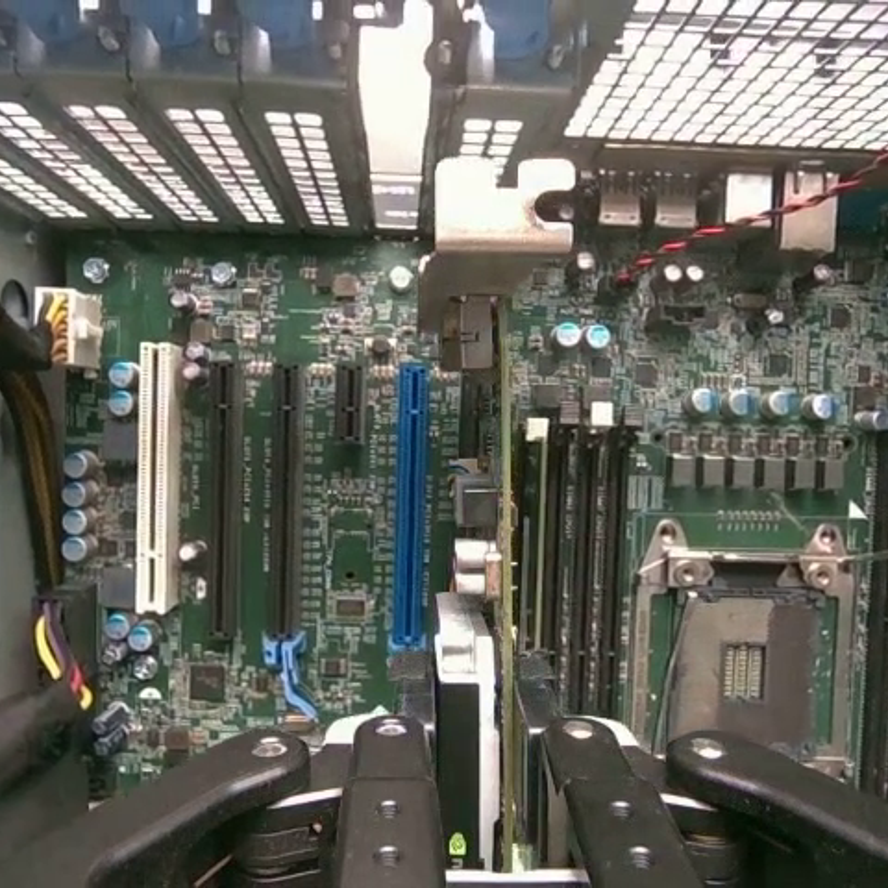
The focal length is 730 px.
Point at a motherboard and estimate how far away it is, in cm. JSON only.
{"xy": [287, 467], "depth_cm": 23.8}
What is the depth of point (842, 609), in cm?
24.9
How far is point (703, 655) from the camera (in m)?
0.247
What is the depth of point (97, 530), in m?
0.241
